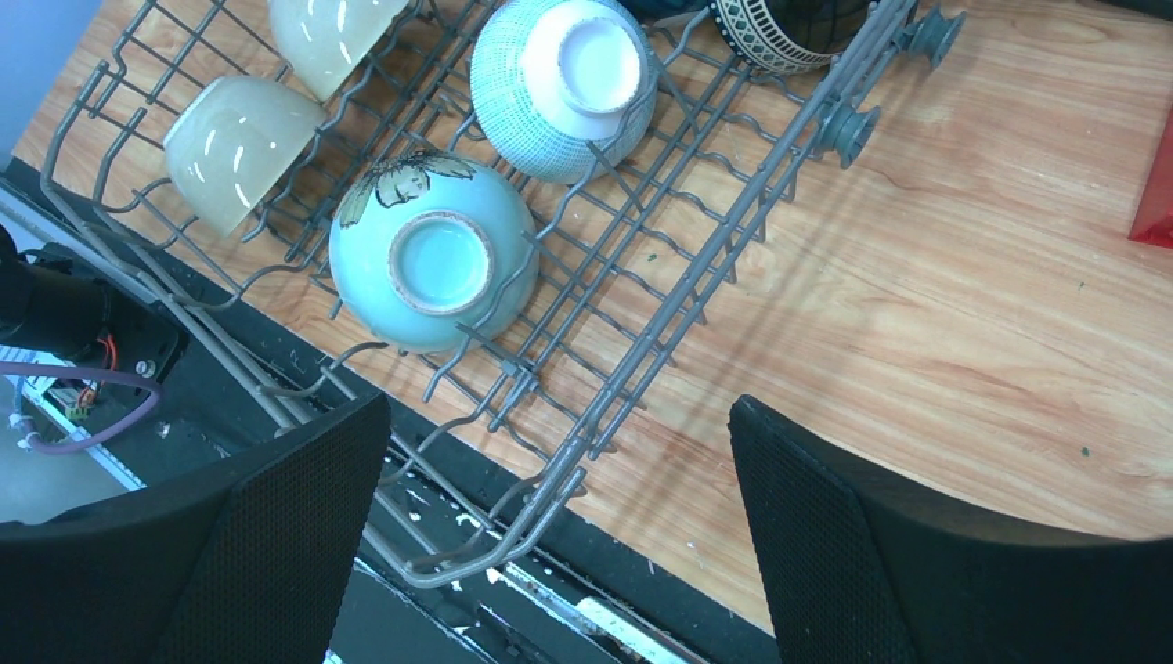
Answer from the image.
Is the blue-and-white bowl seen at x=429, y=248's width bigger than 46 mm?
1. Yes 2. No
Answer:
1
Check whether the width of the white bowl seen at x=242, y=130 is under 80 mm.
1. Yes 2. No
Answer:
2
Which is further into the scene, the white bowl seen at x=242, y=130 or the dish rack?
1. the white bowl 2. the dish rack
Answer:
2
